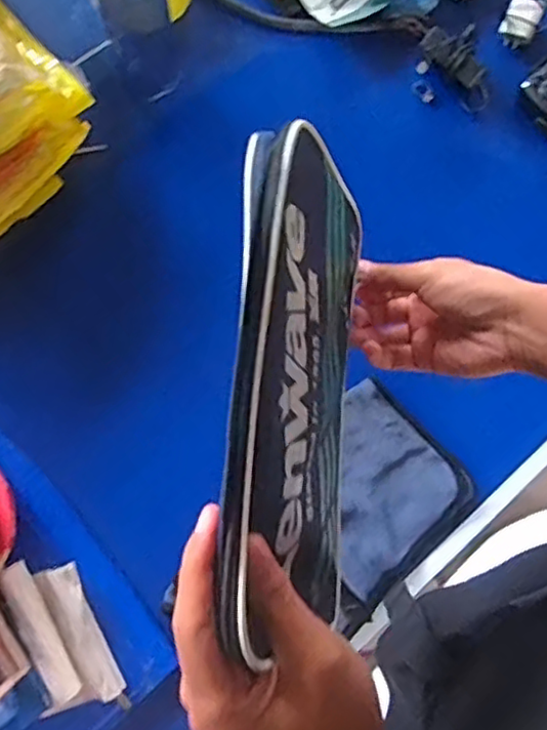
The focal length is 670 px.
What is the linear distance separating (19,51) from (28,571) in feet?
1.81

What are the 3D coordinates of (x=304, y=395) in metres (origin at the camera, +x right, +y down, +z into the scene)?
(0.017, 0.016, 0.361)

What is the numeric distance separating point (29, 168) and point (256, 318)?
54.3 centimetres

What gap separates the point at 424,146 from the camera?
84.3cm

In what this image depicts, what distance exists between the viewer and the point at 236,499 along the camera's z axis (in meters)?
0.30

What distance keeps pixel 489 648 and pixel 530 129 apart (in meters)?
0.61

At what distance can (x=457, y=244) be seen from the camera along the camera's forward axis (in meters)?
0.88

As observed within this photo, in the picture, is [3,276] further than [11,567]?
Yes

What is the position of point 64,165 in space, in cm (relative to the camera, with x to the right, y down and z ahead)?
(-24.5, -23.4, 76.2)

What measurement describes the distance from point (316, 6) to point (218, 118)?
0.659 feet

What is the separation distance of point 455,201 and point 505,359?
18.47 inches

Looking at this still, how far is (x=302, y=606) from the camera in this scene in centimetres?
32.2

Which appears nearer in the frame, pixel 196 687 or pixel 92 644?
pixel 196 687

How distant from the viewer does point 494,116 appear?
31.77 inches

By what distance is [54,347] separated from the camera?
766mm

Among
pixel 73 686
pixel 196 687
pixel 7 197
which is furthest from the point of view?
pixel 7 197

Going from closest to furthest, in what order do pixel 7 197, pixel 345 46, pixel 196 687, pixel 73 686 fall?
1. pixel 196 687
2. pixel 73 686
3. pixel 7 197
4. pixel 345 46

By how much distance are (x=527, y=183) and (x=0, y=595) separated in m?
0.74

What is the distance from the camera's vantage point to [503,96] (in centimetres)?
80.3

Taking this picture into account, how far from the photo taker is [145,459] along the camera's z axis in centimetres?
76.8

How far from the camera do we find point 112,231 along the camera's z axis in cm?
78.3

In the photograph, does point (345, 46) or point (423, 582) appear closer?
point (423, 582)

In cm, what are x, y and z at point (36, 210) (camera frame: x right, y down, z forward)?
(-27.5, -17.9, 75.8)
